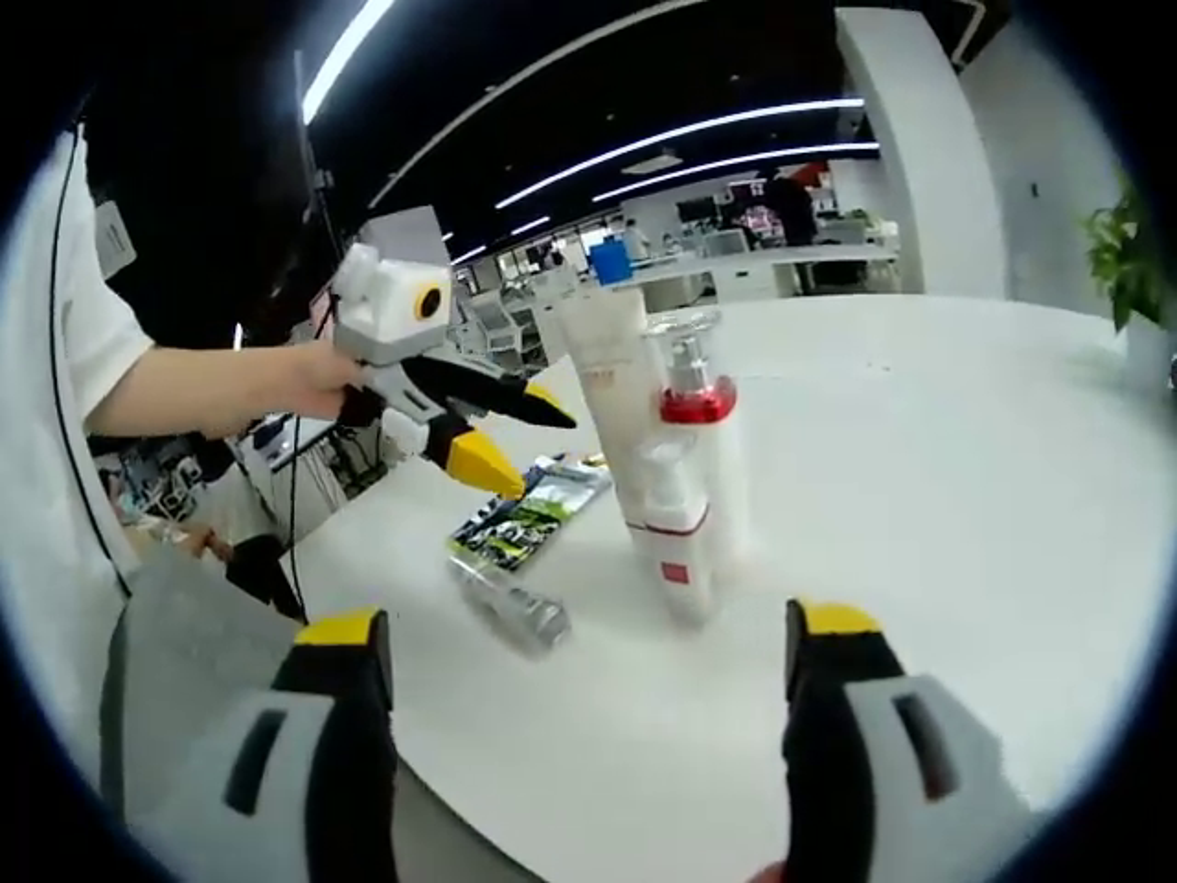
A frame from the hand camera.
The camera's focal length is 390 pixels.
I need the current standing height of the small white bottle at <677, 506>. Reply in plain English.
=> Its top is 4.6 inches up.
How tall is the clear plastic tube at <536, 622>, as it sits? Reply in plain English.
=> It's 1.1 inches tall.
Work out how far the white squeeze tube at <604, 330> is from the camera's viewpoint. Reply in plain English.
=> Roughly 8.0 inches.
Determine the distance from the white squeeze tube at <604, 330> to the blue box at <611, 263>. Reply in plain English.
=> About 114.5 inches apart.
